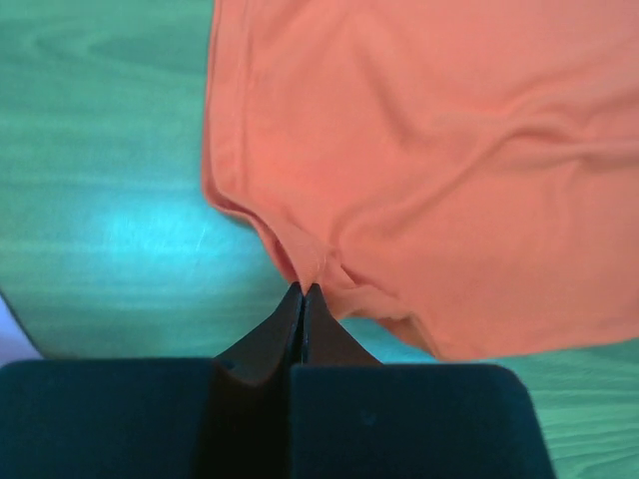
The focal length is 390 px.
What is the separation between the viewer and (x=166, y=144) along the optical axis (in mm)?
185

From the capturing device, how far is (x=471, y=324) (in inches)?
7.84

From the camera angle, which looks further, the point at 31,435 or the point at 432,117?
the point at 432,117

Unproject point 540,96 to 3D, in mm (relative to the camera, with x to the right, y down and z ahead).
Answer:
(120, -82, 213)

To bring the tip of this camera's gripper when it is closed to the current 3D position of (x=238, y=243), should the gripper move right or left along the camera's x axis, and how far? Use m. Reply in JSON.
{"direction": "left", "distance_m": 0.034}

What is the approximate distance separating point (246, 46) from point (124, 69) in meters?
0.059

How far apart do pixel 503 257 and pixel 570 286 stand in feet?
0.138

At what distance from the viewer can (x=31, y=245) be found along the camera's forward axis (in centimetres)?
17.4

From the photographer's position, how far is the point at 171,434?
0.098ft

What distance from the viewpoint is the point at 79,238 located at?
0.582 ft

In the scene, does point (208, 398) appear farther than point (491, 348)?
No

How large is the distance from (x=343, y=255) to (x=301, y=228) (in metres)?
0.025

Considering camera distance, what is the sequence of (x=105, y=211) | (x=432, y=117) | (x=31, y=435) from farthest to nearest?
(x=432, y=117) → (x=105, y=211) → (x=31, y=435)

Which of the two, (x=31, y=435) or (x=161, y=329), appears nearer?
(x=31, y=435)

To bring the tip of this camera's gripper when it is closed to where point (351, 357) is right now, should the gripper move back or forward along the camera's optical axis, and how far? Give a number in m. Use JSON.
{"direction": "back", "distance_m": 0.069}

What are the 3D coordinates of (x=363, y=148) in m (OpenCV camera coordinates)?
(0.021, -0.049, 0.198)

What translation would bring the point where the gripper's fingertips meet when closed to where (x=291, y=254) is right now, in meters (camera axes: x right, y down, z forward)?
(-0.008, -0.014, 0.028)

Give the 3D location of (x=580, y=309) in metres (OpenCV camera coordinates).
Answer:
(0.139, 0.035, 0.208)

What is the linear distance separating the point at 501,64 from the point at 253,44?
0.134 metres

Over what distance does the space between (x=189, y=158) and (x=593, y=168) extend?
0.710 ft

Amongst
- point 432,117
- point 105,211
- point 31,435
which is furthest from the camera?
point 432,117

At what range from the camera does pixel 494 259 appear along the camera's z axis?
0.666ft

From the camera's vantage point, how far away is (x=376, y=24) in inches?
7.99

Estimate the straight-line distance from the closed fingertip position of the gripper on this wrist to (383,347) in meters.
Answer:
0.066

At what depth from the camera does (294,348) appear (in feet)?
0.290

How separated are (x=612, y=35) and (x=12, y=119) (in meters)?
0.318

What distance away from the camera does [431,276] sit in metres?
0.197
